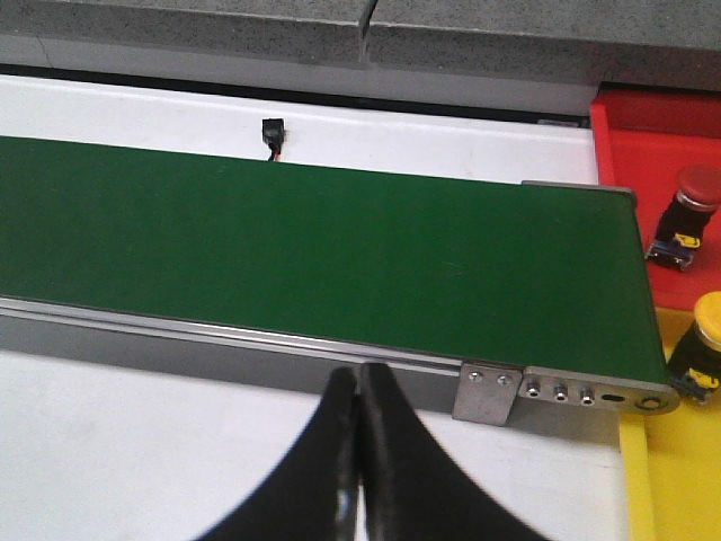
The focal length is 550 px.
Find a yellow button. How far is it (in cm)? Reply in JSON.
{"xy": [706, 310], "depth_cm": 31.7}
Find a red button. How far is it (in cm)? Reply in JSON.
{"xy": [700, 180], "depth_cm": 38.0}
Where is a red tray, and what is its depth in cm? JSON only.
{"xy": [649, 134], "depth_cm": 53.0}
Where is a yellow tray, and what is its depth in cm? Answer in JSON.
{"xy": [671, 451], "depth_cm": 33.9}
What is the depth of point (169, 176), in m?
0.415
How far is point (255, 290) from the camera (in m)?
0.344
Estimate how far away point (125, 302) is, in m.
0.342
